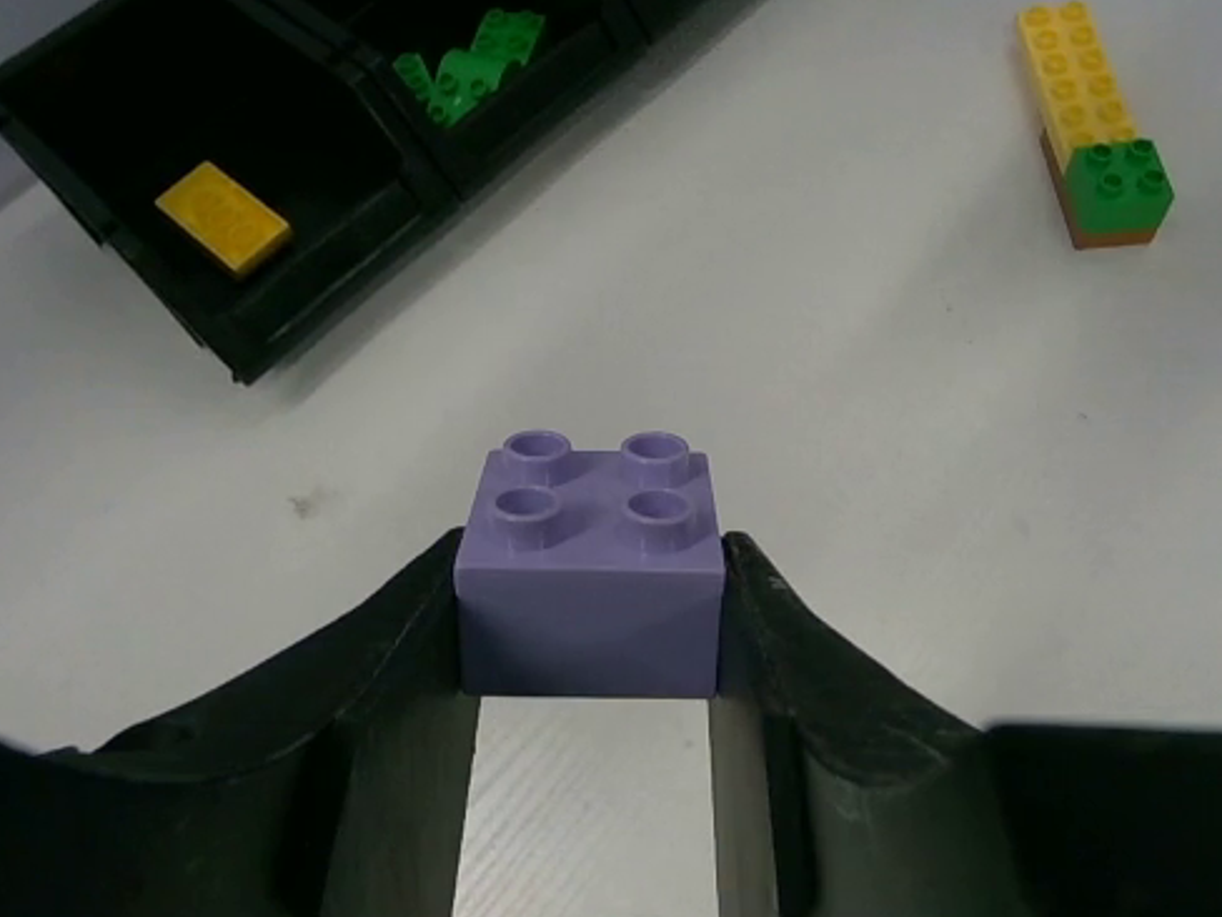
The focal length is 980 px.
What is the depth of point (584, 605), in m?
0.11
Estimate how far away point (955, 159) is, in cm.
43.8
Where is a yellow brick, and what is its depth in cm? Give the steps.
Pixel: (211, 204)
Opposite edges: (199, 244), (246, 192)
Span in pixels = √((246 - 199)² + (244 - 192)²) = 70 px
Physical span ≈ 3.2 cm
Depth = focal length × physical span / span in pixels = 980 × 3.2 / 70 = 44.8 cm
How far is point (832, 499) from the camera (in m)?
0.37
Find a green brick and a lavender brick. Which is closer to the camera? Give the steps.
Green brick: at (1118, 184), depth ≈ 38.6 cm
Lavender brick: at (589, 577), depth ≈ 11.1 cm
Comparison: 11.1 < 38.6
Closer: lavender brick
